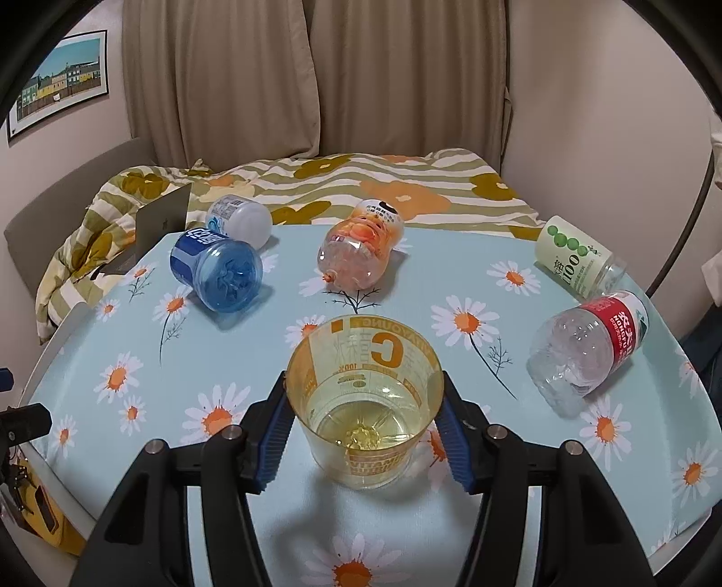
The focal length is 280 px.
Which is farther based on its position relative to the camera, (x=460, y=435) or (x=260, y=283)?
(x=260, y=283)

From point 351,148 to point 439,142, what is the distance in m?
0.51

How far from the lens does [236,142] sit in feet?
4.14

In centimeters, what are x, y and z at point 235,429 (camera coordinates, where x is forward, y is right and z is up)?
(7.4, -3.9, -3.8)

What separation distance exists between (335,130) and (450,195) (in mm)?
824

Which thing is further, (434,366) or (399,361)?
(399,361)

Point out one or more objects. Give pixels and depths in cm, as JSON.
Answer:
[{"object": "blue bottle", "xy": [217, 276], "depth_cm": 20.5}]

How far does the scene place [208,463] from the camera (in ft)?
0.19

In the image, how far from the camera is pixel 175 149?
1209mm

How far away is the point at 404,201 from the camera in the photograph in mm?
826

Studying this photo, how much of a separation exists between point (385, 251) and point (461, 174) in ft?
3.31

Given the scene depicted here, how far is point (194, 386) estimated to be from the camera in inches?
7.14

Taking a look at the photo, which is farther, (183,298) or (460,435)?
(183,298)

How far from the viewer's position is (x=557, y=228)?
0.24 meters

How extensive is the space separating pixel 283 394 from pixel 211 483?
0.05 m

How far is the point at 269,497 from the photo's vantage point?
0.419 feet

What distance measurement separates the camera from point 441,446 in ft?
0.49

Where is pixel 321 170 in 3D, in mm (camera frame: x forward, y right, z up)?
(1058, -169, 576)
